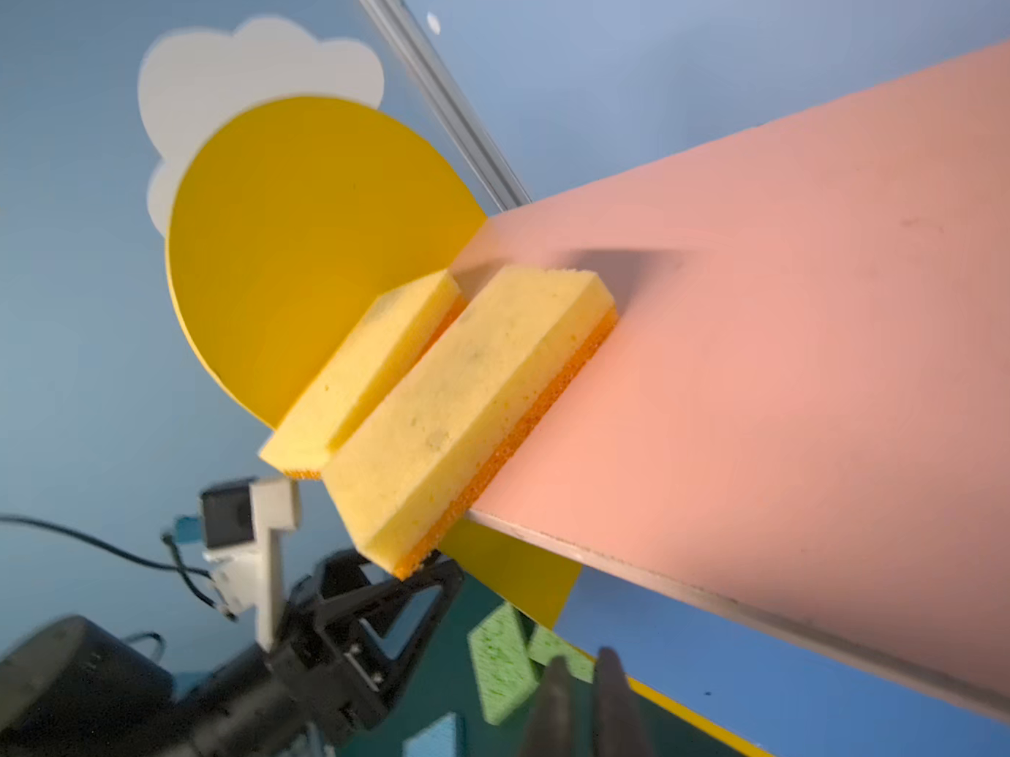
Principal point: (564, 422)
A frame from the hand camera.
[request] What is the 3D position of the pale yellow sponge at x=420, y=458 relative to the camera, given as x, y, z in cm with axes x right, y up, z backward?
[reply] (-5.2, -1.9, -16.6)
